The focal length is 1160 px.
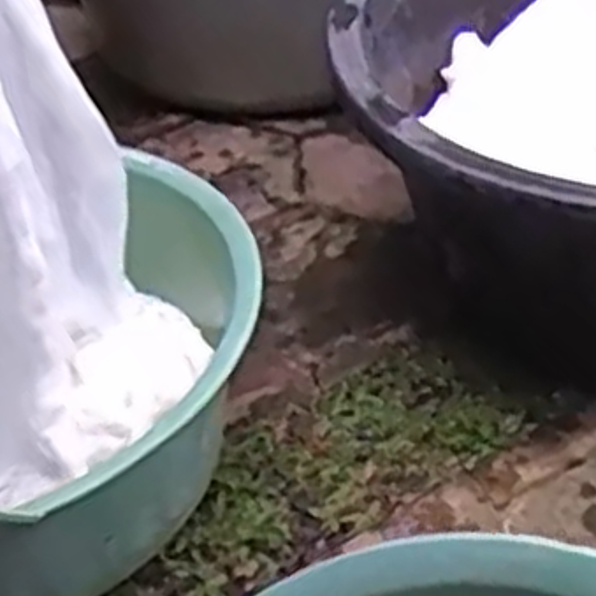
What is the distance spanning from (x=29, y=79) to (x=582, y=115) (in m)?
0.40

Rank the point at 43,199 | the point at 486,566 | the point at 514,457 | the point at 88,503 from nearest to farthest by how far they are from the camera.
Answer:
the point at 486,566 < the point at 88,503 < the point at 43,199 < the point at 514,457

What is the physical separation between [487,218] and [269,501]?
274 mm

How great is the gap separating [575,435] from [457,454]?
0.09 m

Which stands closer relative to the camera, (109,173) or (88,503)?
(88,503)

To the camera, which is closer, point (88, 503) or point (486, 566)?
point (486, 566)

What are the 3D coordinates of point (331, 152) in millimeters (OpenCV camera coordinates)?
(33, -139, 1121)

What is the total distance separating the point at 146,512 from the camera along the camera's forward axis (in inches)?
27.42

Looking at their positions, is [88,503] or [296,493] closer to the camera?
[88,503]

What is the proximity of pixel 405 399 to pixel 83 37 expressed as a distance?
0.61m

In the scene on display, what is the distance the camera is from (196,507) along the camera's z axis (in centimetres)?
78.6

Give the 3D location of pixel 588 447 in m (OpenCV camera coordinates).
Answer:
(0.205, 0.106, 0.801)

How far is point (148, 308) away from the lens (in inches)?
35.86

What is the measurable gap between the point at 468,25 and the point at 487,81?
8.5cm

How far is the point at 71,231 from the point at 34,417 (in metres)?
0.15

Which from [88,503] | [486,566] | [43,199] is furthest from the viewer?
[43,199]

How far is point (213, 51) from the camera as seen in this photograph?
1.22 metres

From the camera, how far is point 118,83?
1.27 m

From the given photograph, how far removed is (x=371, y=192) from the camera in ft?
3.47

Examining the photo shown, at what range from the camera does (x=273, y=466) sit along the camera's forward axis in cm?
82.6

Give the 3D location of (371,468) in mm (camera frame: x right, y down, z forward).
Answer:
(53, 122, 818)

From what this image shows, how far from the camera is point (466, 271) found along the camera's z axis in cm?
90.8

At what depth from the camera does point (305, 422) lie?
2.799 feet
